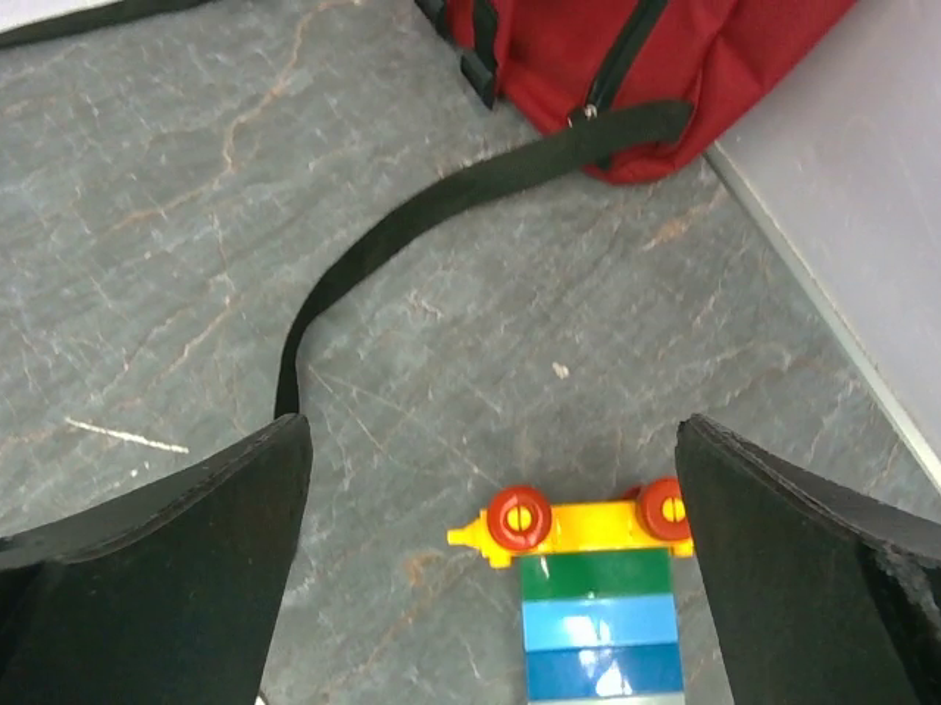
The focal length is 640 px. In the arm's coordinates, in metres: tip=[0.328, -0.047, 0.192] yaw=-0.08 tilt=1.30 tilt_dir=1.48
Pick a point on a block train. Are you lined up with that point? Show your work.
Block train: at (600, 602)
Going straight down, the gripper lands at: (492, 514)
Gap right in the picture ~ 0.045 m
Gap up in the picture ~ -0.035 m
Picture right, in the arm's axes = (cos(yaw), sin(yaw)) = (cos(-0.08), sin(-0.08)) = (0.997, -0.080)
Picture up, in the arm's axes = (-sin(yaw), cos(yaw)) = (0.080, 0.997)
Move = gap right * picture right + gap up * picture up = 0.045 * (0.997, -0.080) + (-0.035) * (0.080, 0.997) = (0.042, -0.038) m
Target = tip + move = (0.328, -0.047) + (0.042, -0.038) = (0.370, -0.085) m
Length of the move = sqrt(0.042**2 + (-0.038)**2) = 0.057 m
Lined up (within 0.02 m)? 0.057 >= 0.02, so no
